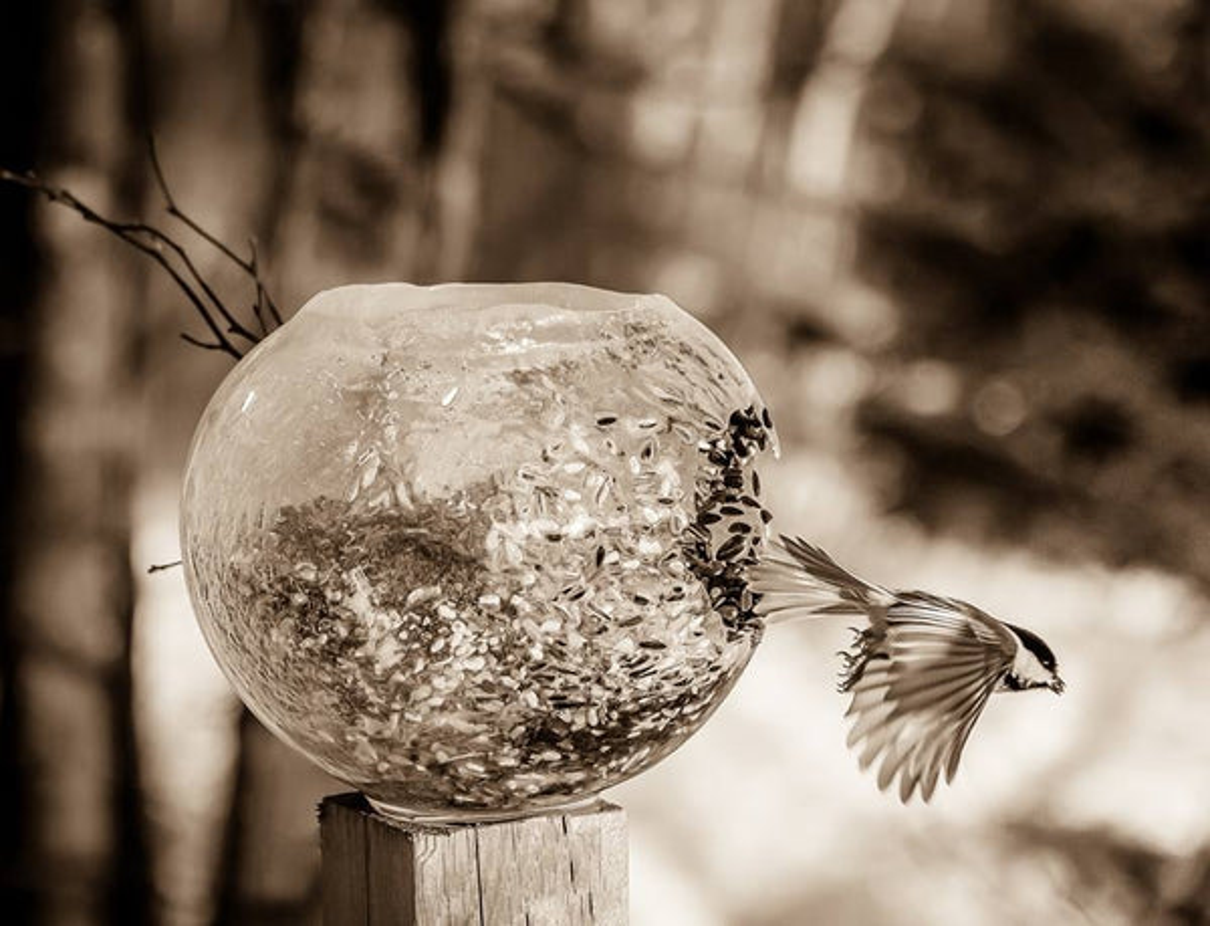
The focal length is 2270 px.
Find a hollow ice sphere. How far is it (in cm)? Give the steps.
Position in the image: (480, 537)
Edge pixels: (186, 565), (767, 517)
Size in pixels = sqrt((767 - 186)^2 + (565 - 517)^2) = 583 px
Real size ≈ 21.6 cm
Distance from the camera = focal length * real size / size in pixels = 2270 * 21.6 / 583 = 84.1 cm
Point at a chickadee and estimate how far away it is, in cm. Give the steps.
Position in the image: (908, 662)
Edge pixels: (763, 561), (977, 715)
Size in pixels = sqrt((977 - 763)^2 + (715 - 561)^2) = 264 px
Real size ≈ 9.8 cm
Distance from the camera = focal length * real size / size in pixels = 2270 * 9.8 / 264 = 84.3 cm
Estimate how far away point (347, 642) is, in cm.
83.2
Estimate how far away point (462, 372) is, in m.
0.840
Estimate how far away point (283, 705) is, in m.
0.861
